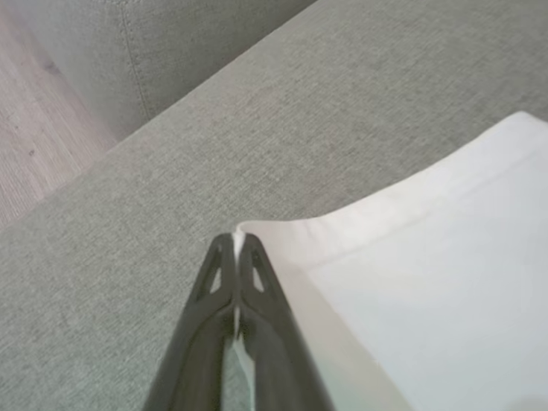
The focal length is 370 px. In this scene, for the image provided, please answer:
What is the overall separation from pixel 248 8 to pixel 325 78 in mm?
150

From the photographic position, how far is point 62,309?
13.6 cm

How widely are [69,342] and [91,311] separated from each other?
13 mm

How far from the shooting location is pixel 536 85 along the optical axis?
0.152m

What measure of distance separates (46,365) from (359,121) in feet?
0.522

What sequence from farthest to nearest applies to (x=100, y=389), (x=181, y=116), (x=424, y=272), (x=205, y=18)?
(x=205, y=18) → (x=181, y=116) → (x=424, y=272) → (x=100, y=389)

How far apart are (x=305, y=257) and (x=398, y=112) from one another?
0.073m

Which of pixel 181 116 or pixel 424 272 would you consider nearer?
pixel 424 272

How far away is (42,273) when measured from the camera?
145 millimetres

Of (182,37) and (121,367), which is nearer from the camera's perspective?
(121,367)

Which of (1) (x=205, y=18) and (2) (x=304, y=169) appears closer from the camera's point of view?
(2) (x=304, y=169)

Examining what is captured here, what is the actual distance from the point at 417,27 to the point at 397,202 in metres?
0.090

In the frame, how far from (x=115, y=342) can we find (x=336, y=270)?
8.8 centimetres

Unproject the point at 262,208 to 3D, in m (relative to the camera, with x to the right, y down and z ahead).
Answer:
(-0.005, 0.001, 0.148)

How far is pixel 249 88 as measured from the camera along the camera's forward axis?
180 mm

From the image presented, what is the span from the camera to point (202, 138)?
0.168 m

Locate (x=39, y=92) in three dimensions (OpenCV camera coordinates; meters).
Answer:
(-0.456, -0.221, 0.661)

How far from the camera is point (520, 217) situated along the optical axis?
0.481ft

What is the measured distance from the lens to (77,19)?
0.923 ft

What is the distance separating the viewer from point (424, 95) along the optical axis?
0.530 ft

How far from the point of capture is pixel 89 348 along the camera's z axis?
12.6 cm

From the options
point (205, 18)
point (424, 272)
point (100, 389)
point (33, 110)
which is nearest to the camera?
point (100, 389)

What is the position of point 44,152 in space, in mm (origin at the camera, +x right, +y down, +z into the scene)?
(-409, -96, 608)
